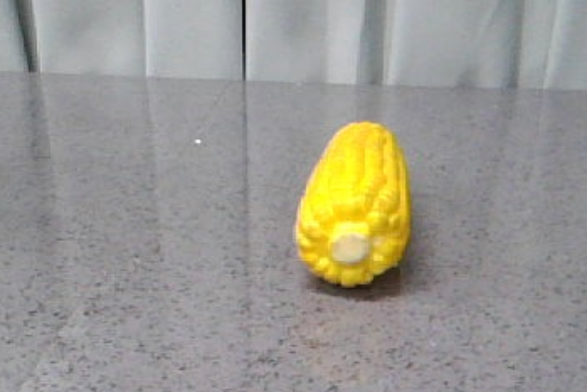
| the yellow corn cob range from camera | 0.35 meters |
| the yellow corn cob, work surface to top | 0.05 meters |
